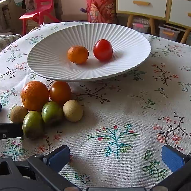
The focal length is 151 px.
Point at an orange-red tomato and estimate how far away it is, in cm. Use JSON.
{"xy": [60, 92], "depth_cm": 17.8}
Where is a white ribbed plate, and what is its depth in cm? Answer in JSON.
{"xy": [52, 65], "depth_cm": 22.0}
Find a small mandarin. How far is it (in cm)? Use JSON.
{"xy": [78, 54], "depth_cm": 22.7}
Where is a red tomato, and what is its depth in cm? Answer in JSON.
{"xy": [103, 49], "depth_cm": 23.4}
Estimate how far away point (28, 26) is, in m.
1.248
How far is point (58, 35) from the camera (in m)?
0.269
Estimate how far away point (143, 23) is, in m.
1.010
